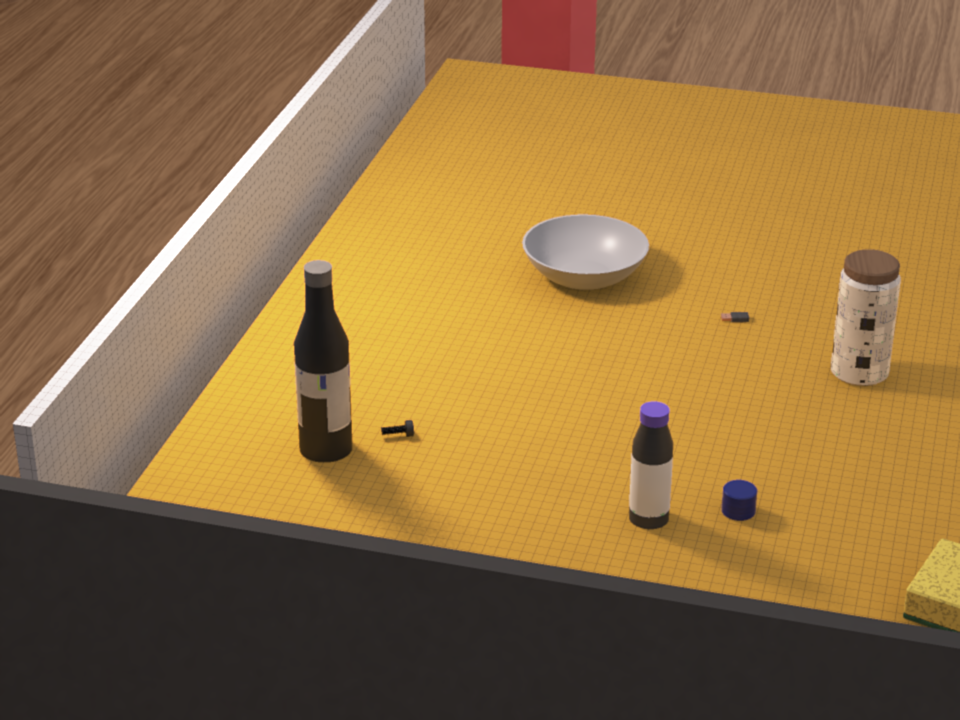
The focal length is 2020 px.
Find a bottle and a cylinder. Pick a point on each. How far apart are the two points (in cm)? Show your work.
Bottle: at (651, 468), depth: about 209.6 cm
Cylinder: at (739, 500), depth: about 213.4 cm
Difference in the image plane: about 10.3 cm
Depth difference = 213.4 - 209.6 = 3.8 cm
Total distance = sqrt(difference in the image plane^2 + depth difference^2) = sqrt(10.3^2 + 3.8^2) = 11.0 cm
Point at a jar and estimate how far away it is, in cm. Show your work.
Location: (866, 317)
Edges: (857, 385), (874, 250)
Size in the image = sqrt((874 - 857)^2 + (385 - 250)^2) = 136 px
True size: about 16.1 cm
Distance from the camera = focal length * true size / size in the image = 2020 * 16.1 / 136 = 239.1 cm
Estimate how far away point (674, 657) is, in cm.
164.8
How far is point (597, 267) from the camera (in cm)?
262.2
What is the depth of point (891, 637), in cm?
158.0
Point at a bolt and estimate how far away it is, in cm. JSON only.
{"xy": [400, 429], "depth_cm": 228.0}
